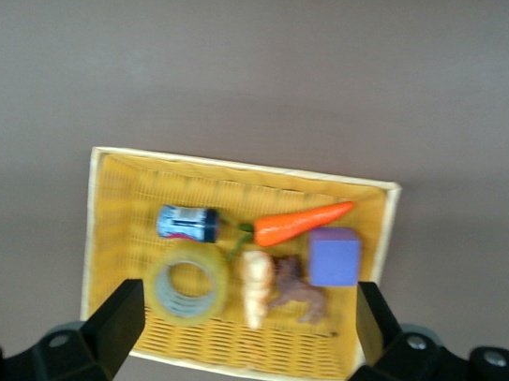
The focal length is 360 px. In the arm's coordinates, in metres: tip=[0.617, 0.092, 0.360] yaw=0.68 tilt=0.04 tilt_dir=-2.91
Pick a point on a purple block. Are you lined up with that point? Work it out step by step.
Purple block: at (335, 245)
Where the gripper would land: (275, 179)
Error right in the image ≈ 0.076 m
Error up in the image ≈ -0.084 m
Image right, in the arm's axes = (cos(yaw), sin(yaw)) = (cos(0.68), sin(0.68)) = (0.778, 0.629)
Image up, in the arm's axes = (-sin(yaw), cos(yaw)) = (-0.629, 0.778)
Move = error right * image right + error up * image up = 0.076 * (0.778, 0.629) + (-0.084) * (-0.629, 0.778) = (0.112, -0.018) m
New position = tip + move = (0.617, 0.092) + (0.112, -0.018) = (0.729, 0.074) m
Length of the move = sqrt(0.112^2 + (-0.018)^2) = 0.113 m
Lined up (within 0.02 m)? 0.113 >= 0.02, so no
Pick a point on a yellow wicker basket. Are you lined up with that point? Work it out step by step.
Yellow wicker basket: at (132, 182)
Where the gripper would land: (275, 179)
Error right in the image ≈ -0.208 m
Error up in the image ≈ -0.007 m
Image right, in the arm's axes = (cos(yaw), sin(yaw)) = (cos(0.68), sin(0.68)) = (0.778, 0.629)
Image up, in the arm's axes = (-sin(yaw), cos(yaw)) = (-0.629, 0.778)
Move = error right * image right + error up * image up = -0.208 * (0.778, 0.629) + (-0.007) * (-0.629, 0.778) = (-0.157, -0.136) m
New position = tip + move = (0.617, 0.092) + (-0.157, -0.136) = (0.460, -0.044) m
Length of the move = sqrt((-0.157)^2 + (-0.136)^2) = 0.208 m
Lined up (within 0.02 m)? 0.208 >= 0.02, so no
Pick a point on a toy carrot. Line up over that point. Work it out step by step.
Toy carrot: at (272, 230)
Where the gripper would land: (275, 179)
Error right in the image ≈ -0.006 m
Error up in the image ≈ -0.071 m
Image right, in the arm's axes = (cos(yaw), sin(yaw)) = (cos(0.68), sin(0.68)) = (0.778, 0.629)
Image up, in the arm's axes = (-sin(yaw), cos(yaw)) = (-0.629, 0.778)
Move = error right * image right + error up * image up = -0.006 * (0.778, 0.629) + (-0.071) * (-0.629, 0.778) = (0.040, -0.059) m
New position = tip + move = (0.617, 0.092) + (0.040, -0.059) = (0.657, 0.033) m
Length of the move = sqrt(0.040^2 + (-0.059)^2) = 0.071 m
Already lined up (within 0.02 m)? 0.071 >= 0.02, so no
